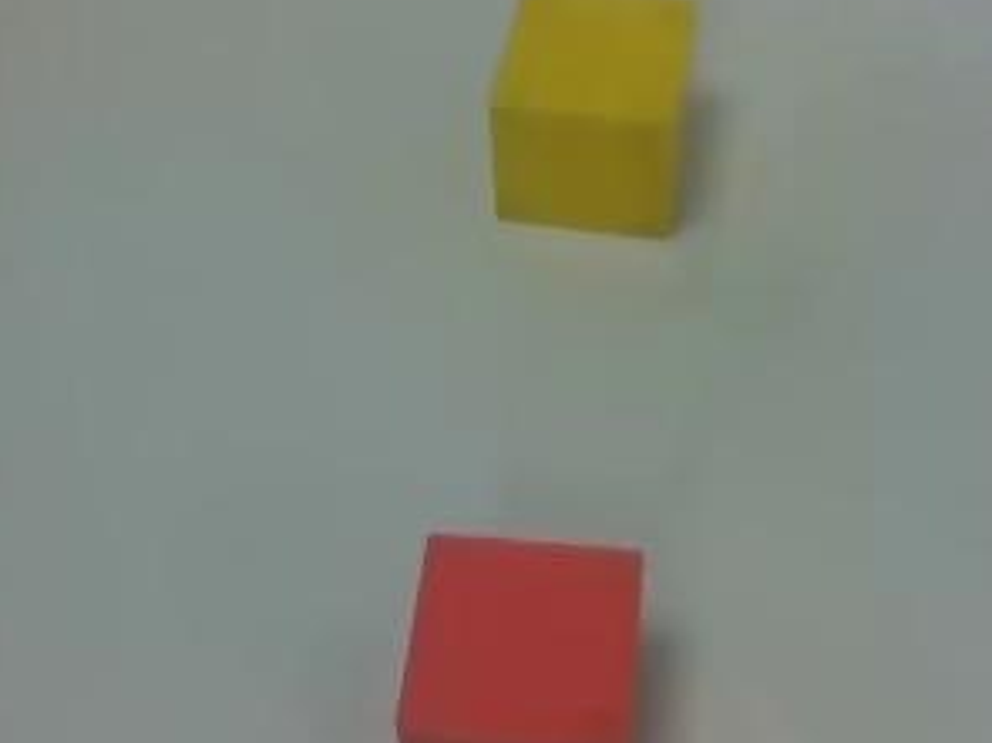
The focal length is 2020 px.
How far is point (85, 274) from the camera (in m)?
0.469
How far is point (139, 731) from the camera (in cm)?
39.4
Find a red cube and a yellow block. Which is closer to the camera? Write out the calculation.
Red cube: at (522, 660), depth ≈ 35.9 cm
Yellow block: at (590, 99), depth ≈ 44.1 cm
Compare the depths: 35.9 < 44.1
Answer: red cube
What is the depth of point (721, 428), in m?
0.431
